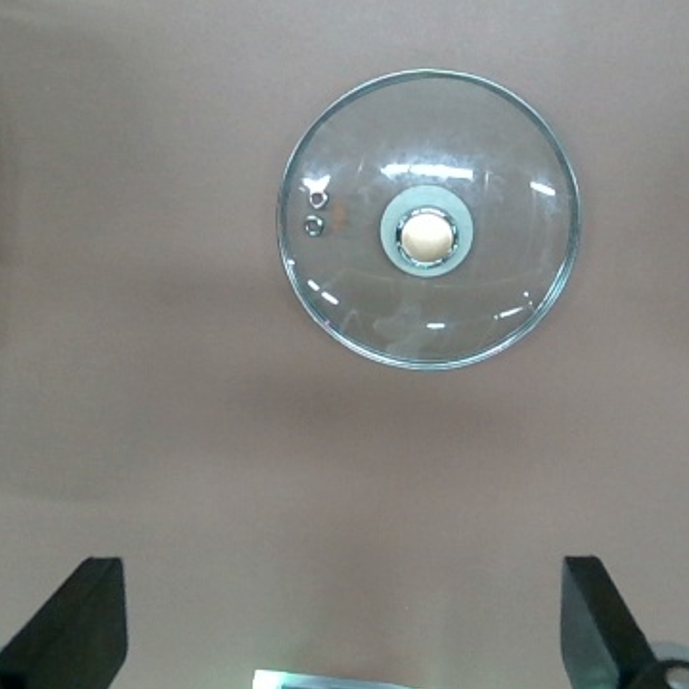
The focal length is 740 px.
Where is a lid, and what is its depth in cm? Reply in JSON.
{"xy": [427, 219], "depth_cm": 56.1}
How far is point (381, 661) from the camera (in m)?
0.688
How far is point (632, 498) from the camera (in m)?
0.642
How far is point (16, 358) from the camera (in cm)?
62.7
